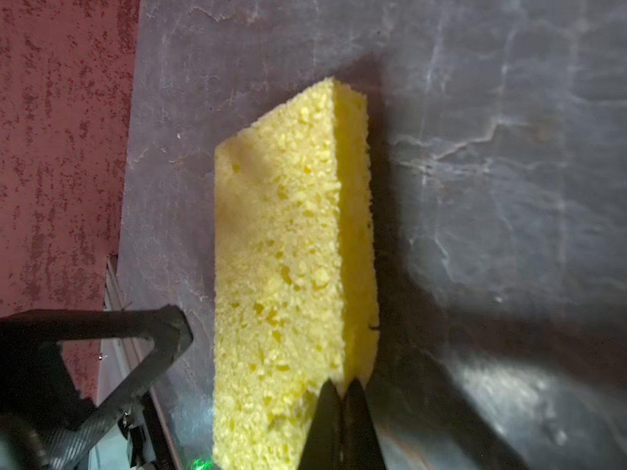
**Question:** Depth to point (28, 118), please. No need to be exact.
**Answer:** Point (28, 118) sits about 37 cm away.

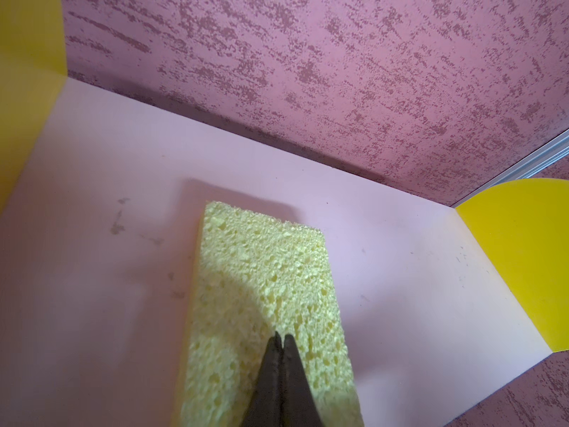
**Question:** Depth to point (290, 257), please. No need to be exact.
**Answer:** Point (290, 257) sits about 12 cm away.

